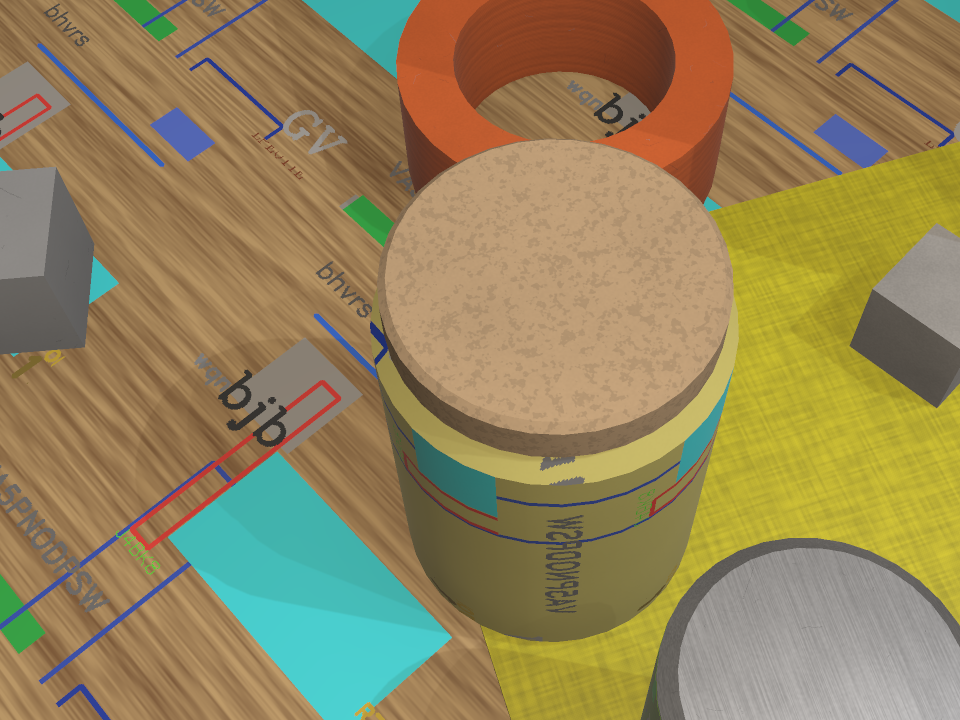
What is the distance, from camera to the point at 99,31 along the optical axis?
53.1cm

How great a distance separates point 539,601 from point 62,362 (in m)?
0.20

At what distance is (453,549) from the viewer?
1.144ft

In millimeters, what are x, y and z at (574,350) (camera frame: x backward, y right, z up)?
(-287, 21, 2)

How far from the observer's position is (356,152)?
1.622 feet

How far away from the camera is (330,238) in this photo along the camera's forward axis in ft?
1.56

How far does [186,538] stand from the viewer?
1.367 feet

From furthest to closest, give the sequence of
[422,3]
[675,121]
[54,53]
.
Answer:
[54,53] > [422,3] > [675,121]

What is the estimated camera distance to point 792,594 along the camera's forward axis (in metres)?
0.27

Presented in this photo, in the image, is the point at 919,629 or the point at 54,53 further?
the point at 54,53

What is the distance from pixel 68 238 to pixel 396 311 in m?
0.20

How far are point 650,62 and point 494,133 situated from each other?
0.08 metres

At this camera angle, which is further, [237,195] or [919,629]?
[237,195]

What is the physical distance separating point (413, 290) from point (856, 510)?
0.19 meters

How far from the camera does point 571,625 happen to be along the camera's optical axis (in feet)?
1.23

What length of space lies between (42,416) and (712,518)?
0.738 feet

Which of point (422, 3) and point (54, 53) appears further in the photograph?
point (54, 53)

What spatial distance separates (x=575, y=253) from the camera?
300 millimetres

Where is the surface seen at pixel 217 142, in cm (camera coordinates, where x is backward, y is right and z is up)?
(-49.9, -10.0, 8.3)

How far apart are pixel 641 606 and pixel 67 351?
21.6 centimetres

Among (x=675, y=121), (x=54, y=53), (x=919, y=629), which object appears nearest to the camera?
(x=919, y=629)

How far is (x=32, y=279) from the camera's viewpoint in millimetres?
418

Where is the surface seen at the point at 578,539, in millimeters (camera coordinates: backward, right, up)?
(-321, 24, -44)
